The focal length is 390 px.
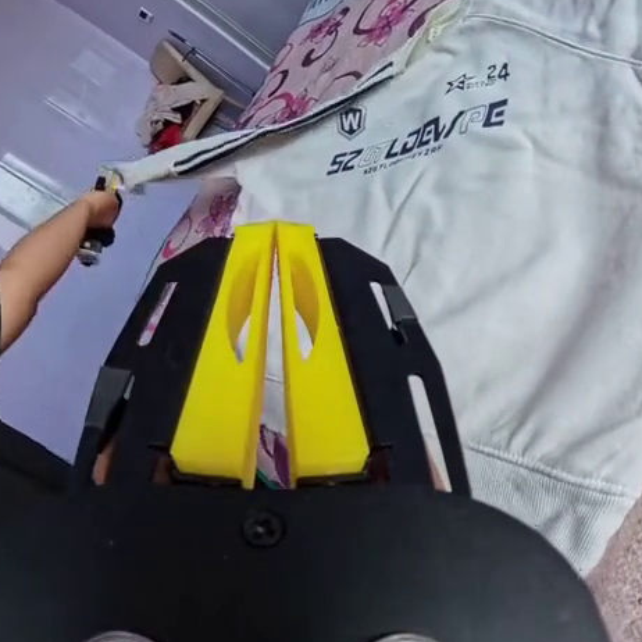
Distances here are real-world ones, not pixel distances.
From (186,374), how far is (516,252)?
31.6 cm

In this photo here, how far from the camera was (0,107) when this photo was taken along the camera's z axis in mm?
1908

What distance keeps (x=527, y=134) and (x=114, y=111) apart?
9.851 feet

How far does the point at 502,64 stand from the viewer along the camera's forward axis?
1.289 feet

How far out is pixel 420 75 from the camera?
514 mm

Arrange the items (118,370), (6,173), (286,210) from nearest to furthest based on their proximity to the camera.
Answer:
(118,370), (286,210), (6,173)

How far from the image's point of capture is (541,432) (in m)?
0.251

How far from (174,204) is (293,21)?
5.340 feet

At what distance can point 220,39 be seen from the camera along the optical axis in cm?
195.3

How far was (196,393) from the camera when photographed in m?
0.074

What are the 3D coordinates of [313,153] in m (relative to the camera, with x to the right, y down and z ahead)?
(-0.009, -0.290, 0.646)

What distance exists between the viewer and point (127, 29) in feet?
6.797

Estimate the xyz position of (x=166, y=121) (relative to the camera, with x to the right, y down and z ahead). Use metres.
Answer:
(-1.068, -1.355, 2.329)

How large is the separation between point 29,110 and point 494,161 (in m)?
3.106

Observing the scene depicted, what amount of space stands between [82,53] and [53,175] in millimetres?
1006

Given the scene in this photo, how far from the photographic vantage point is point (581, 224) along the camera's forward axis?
0.280 meters

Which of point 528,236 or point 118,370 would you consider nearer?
point 118,370

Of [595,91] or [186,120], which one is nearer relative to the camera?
[595,91]

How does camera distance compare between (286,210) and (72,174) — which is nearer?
(286,210)

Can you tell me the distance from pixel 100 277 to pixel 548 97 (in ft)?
9.464

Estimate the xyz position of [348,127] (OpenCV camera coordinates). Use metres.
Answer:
(0.053, -0.320, 0.606)

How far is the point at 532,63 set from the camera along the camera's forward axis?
0.358 meters

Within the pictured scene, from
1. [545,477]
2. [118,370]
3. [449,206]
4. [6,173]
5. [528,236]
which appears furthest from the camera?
[6,173]
